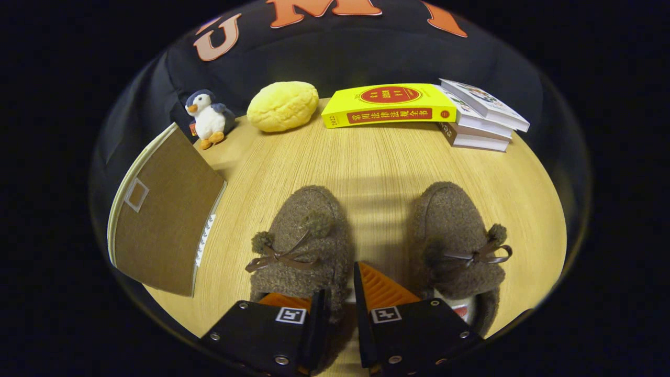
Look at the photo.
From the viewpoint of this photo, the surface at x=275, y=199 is 0.244 m away.
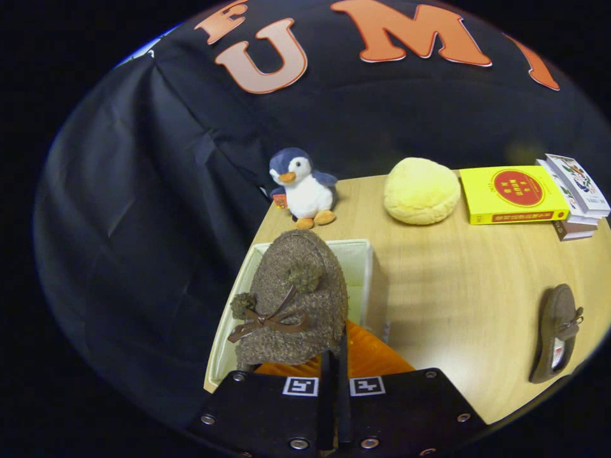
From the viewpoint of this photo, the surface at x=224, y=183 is 0.895 m away.
